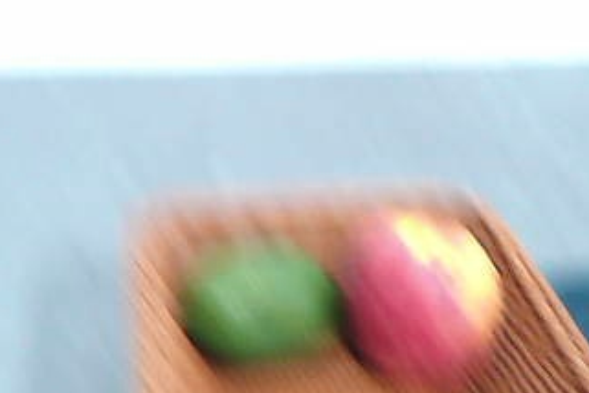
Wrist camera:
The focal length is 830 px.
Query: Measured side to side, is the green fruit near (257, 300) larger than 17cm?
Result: No
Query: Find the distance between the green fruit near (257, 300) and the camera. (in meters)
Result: 0.388m
